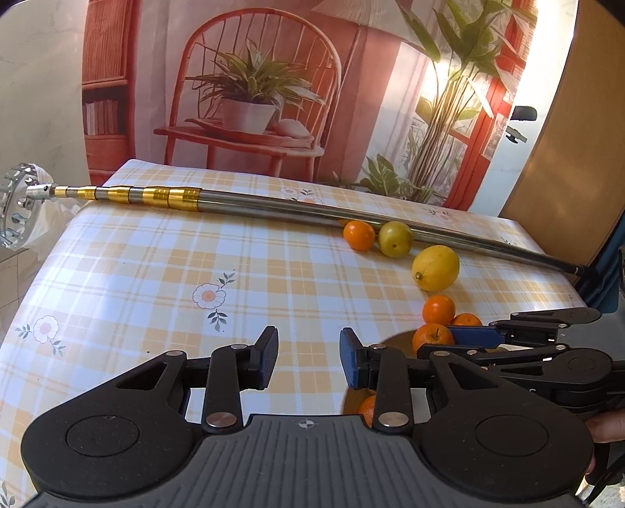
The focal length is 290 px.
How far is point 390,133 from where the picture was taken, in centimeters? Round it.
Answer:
Approximately 70cm
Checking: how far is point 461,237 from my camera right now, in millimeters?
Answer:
Approximately 410mm
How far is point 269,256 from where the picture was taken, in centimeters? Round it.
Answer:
Approximately 32cm
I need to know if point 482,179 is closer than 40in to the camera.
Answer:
Yes
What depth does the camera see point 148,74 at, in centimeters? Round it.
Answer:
Approximately 55cm
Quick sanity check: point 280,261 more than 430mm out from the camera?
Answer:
No
